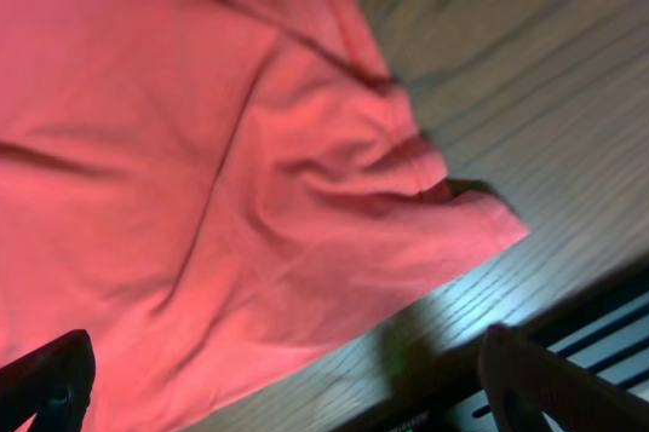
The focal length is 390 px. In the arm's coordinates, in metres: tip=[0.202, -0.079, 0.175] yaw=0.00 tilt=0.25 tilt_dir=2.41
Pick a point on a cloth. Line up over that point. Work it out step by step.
Cloth: at (181, 197)
Spot straight below the gripper: (336, 198)
Error right in the picture ≈ -0.117 m
Error up in the picture ≈ -0.006 m
Picture right, in the arm's axes = (cos(yaw), sin(yaw)) = (cos(0.00), sin(0.00)) = (1.000, 0.000)
Picture up, in the arm's axes = (-sin(yaw), cos(yaw)) = (0.000, 1.000)
Move = error right × picture right + error up × picture up = -0.117 × (1.000, 0.000) + (-0.006) × (0.000, 1.000) = (-0.117, -0.006) m
New position = tip + move = (0.202, -0.079) + (-0.117, -0.006) = (0.085, -0.085) m
Distance to move = √((-0.117)² + (-0.006)²) = 0.117 m
Lined up before moving (within 0.02 m)? 0.117 ≥ 0.02, so no
